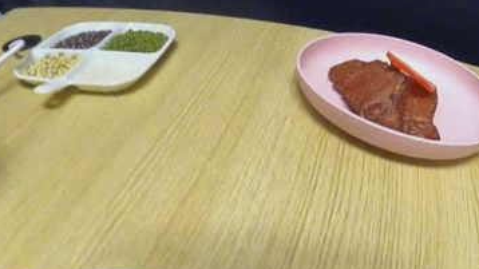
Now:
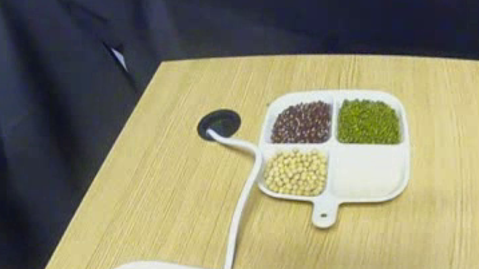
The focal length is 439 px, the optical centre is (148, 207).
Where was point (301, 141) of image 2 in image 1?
[71, 48]
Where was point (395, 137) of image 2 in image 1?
[152, 49]
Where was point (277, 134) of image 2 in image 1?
[57, 44]
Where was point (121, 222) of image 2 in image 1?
out of view
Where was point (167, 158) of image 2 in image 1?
out of view
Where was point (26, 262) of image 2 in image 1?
out of view
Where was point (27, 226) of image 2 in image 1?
out of view
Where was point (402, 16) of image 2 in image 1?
out of view
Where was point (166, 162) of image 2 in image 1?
out of view
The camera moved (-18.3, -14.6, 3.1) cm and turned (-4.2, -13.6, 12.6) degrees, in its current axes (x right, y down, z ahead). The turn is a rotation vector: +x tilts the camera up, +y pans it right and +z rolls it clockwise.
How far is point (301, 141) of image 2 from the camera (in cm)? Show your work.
Same point in image 1: (71, 48)
Lens distortion: too large to triangulate
Depth ≈ 42.7 cm
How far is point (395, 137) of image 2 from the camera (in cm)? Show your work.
Same point in image 1: (152, 49)
Lens distortion: too large to triangulate
Depth ≈ 38.1 cm
